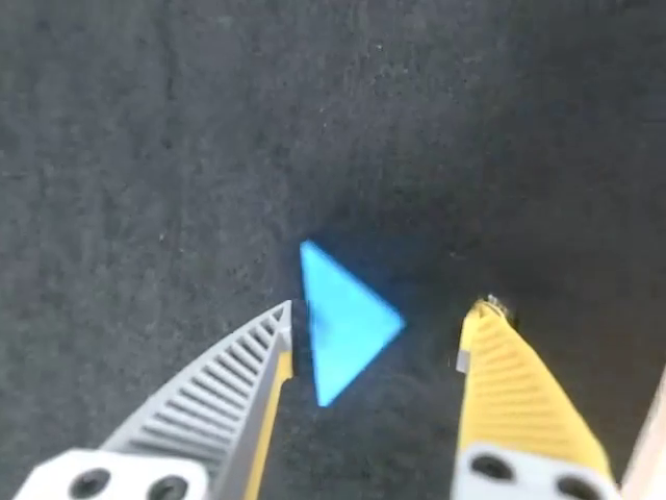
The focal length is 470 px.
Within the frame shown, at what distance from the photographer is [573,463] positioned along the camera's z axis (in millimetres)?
75

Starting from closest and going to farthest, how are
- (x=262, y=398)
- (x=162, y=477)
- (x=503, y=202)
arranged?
1. (x=162, y=477)
2. (x=262, y=398)
3. (x=503, y=202)

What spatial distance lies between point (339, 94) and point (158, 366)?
0.299ft

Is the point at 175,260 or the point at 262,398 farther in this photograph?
the point at 175,260

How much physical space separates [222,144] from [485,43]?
68 millimetres

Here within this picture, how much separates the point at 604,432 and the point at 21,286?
0.565ft

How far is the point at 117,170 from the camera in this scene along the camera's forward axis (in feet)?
0.401

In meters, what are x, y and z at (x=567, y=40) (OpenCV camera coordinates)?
(0.058, -0.048, 0.111)

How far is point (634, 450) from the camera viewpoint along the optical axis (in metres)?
0.140

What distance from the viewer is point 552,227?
0.123 metres

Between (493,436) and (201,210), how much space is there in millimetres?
86

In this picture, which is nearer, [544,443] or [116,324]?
[544,443]

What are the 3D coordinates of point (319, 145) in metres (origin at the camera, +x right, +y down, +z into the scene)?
(0.000, -0.025, 0.119)

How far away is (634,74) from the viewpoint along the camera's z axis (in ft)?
0.370

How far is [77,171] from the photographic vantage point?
0.123 metres

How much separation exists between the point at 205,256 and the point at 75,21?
64mm

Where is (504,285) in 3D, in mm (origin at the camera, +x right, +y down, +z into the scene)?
(49, 11, 127)

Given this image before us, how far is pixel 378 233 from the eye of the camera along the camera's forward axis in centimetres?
12.5

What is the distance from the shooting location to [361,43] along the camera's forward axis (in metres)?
0.113

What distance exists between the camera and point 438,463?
14.4 cm

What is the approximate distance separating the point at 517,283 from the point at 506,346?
0.026m

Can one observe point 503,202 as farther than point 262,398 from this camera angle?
Yes

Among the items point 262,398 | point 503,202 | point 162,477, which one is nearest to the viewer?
point 162,477
